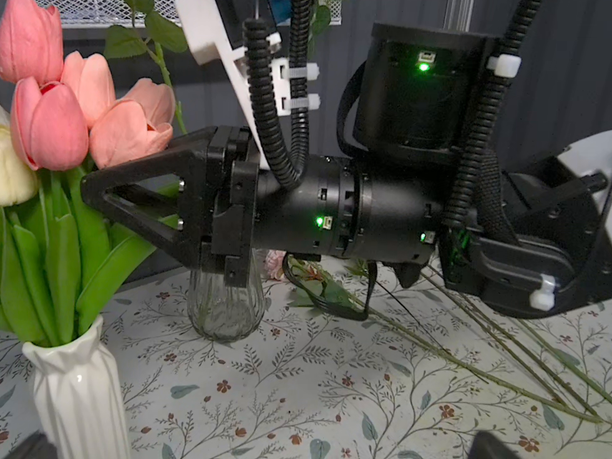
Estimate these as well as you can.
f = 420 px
Question: Looking at a transparency of this image from its reverse side, is the white vase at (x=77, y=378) to the left or right?
Answer: Right

Question: Scanning the photo from its left edge to its right, does the centre come before or after the white vase?
Answer: After

